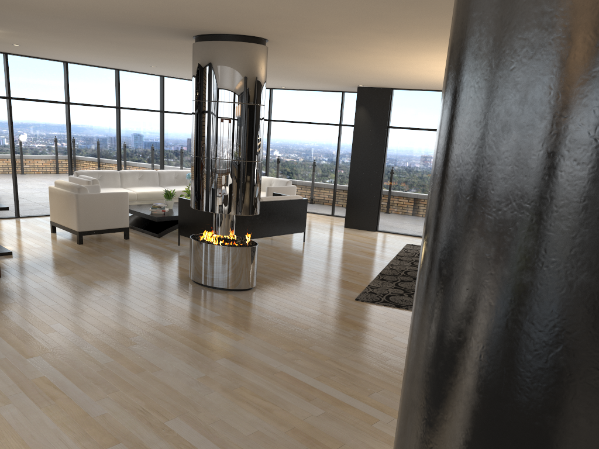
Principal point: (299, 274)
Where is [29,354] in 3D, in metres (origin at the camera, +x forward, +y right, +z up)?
(4.06, -2.12, -0.63)

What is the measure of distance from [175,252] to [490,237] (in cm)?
699

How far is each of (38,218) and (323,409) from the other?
305 inches

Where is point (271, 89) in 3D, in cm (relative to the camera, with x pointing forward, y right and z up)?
(1178, -65, 420)

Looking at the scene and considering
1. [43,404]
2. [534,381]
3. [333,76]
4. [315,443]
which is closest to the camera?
[534,381]

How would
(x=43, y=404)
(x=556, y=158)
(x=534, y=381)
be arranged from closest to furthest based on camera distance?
(x=556, y=158)
(x=534, y=381)
(x=43, y=404)

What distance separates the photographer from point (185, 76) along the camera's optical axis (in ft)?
34.4

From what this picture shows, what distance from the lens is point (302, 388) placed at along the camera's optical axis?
3.84 meters

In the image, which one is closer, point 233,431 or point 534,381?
point 534,381

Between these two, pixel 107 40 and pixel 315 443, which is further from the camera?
pixel 107 40

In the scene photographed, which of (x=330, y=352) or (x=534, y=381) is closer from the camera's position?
(x=534, y=381)

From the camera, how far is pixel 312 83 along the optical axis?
394 inches

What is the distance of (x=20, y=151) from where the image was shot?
9005 millimetres

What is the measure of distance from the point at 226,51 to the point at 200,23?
532 millimetres

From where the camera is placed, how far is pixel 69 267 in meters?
6.44

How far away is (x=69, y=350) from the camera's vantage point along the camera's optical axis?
4.18 meters

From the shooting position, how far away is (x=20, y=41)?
6997 mm

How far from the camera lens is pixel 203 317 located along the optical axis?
16.7 ft

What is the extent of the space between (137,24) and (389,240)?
19.2 ft

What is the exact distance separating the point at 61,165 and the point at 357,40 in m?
6.72

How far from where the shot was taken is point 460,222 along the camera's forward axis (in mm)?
980

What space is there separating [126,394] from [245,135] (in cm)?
308

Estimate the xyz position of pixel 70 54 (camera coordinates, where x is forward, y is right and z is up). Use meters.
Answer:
(8.08, -3.58, 3.43)
